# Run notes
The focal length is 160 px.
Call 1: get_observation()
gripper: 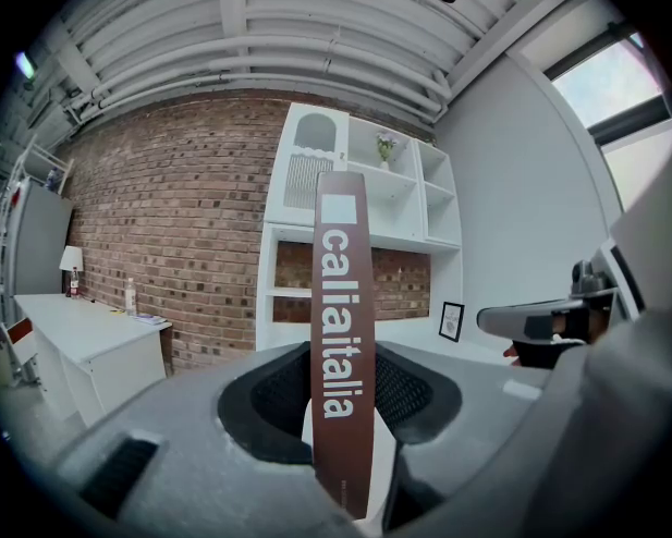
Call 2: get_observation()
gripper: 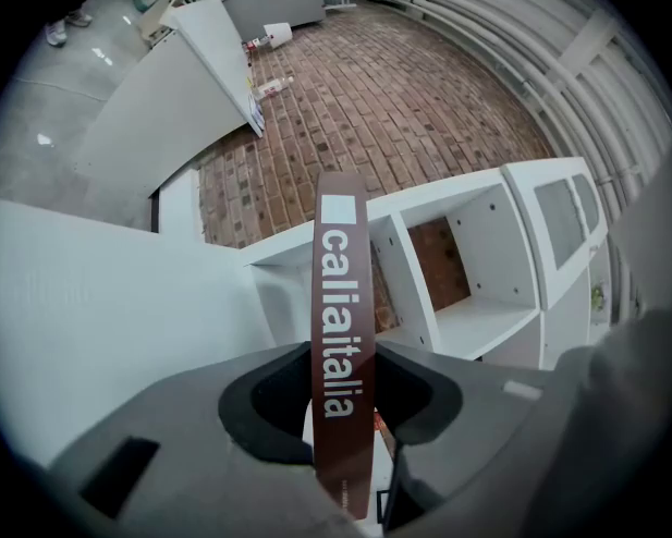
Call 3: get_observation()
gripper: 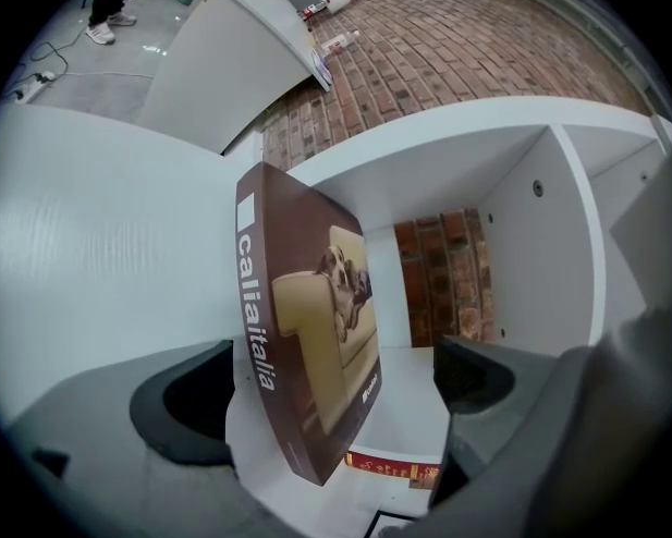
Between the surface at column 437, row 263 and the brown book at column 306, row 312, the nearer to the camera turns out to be the brown book at column 306, row 312.
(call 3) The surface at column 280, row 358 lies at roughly 80 millimeters from the camera.
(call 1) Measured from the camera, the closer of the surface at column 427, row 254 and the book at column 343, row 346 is the book at column 343, row 346.
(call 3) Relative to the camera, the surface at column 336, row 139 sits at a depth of 443 millimeters.
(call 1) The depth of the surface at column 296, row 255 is 871 millimeters.
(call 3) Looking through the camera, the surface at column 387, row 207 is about 207 millimeters away.
